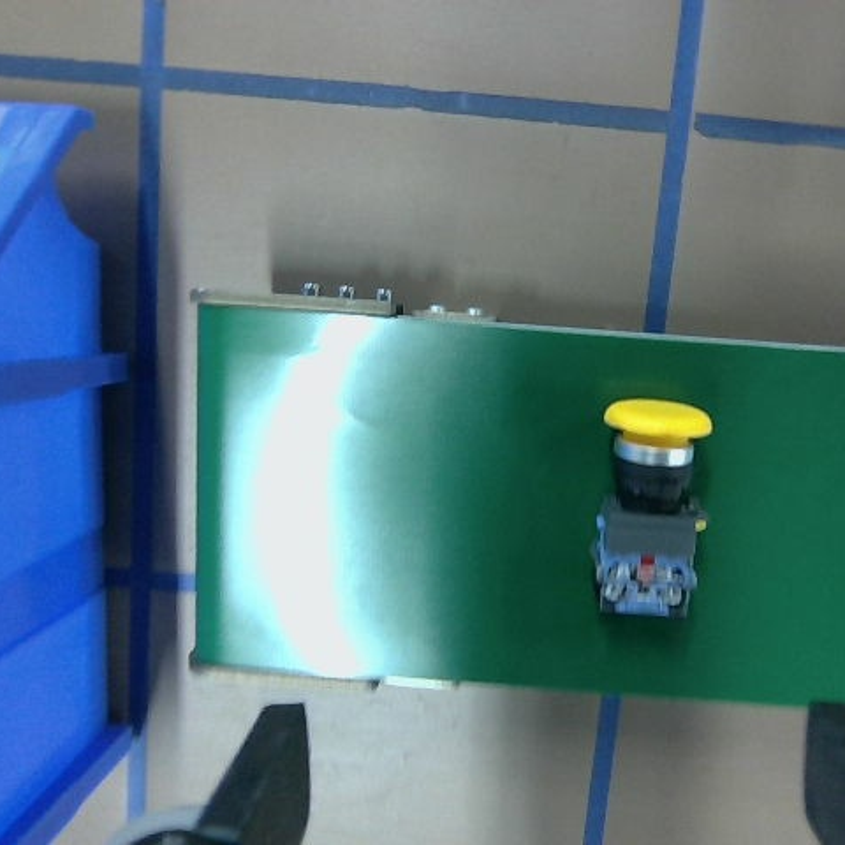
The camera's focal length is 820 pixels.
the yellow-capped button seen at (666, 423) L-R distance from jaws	4.9 centimetres to the right
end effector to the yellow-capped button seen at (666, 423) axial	15.4 centimetres
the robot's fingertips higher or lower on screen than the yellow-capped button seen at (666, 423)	lower
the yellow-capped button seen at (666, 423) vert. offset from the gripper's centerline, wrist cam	4.1 centimetres up
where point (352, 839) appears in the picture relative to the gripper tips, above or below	below
